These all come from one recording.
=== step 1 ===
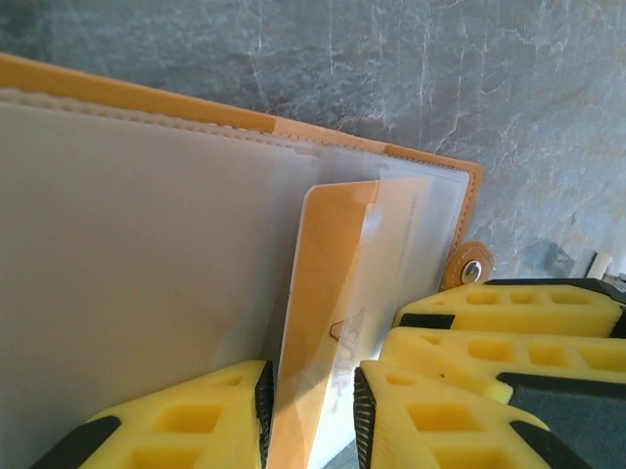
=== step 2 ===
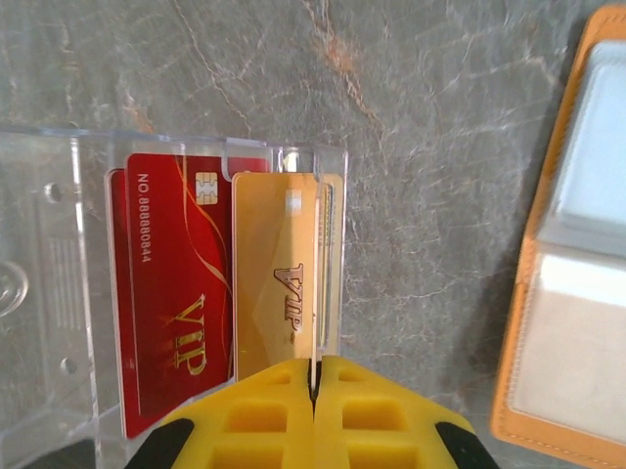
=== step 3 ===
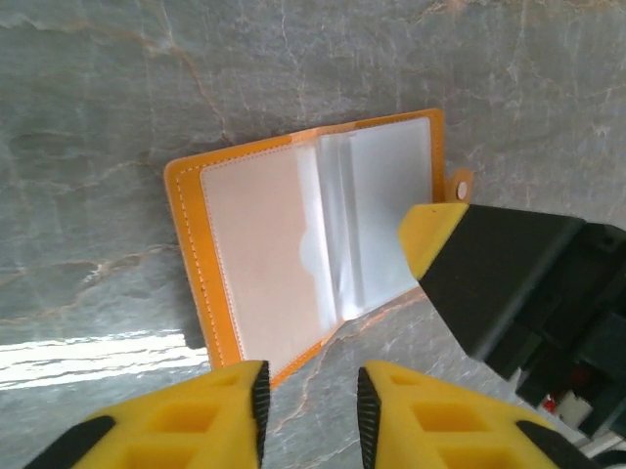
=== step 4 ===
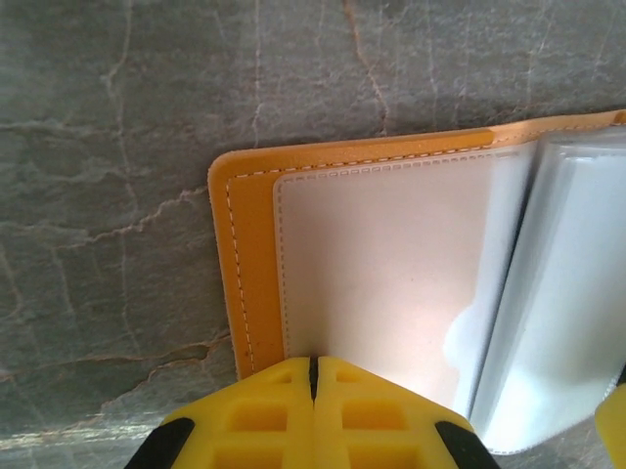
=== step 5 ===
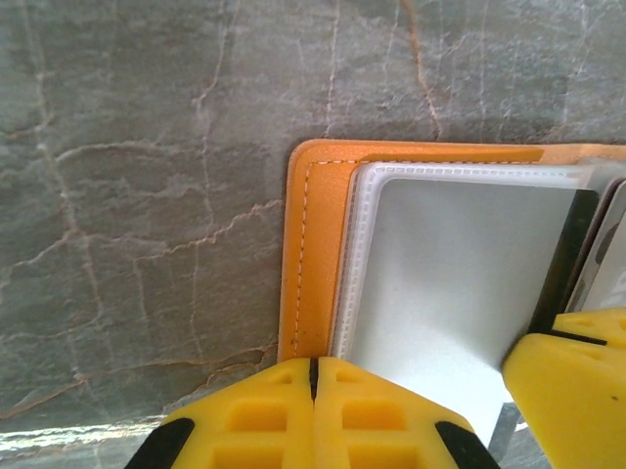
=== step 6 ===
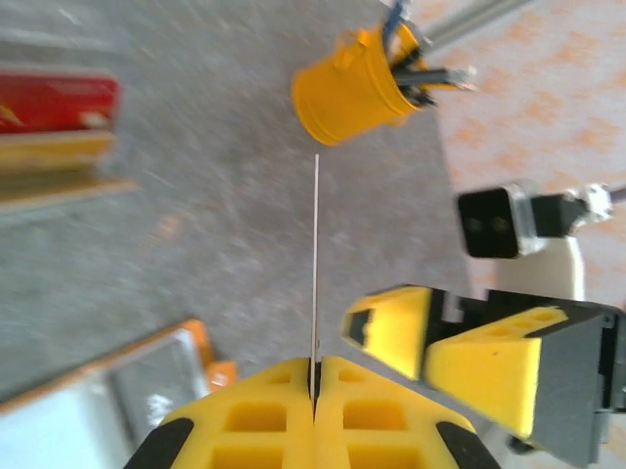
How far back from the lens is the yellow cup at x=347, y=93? 37.9 centimeters
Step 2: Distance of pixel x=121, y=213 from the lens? 11.2 centimeters
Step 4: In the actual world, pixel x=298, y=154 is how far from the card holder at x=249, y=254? 2.1 centimeters
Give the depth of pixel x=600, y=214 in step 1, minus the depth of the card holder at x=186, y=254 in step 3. 19.1 centimeters
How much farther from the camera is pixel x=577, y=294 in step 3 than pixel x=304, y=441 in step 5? 7.0 centimeters
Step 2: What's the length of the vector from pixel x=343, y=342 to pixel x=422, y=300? 4.1 centimeters
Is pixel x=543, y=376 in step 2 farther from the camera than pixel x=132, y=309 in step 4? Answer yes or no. yes
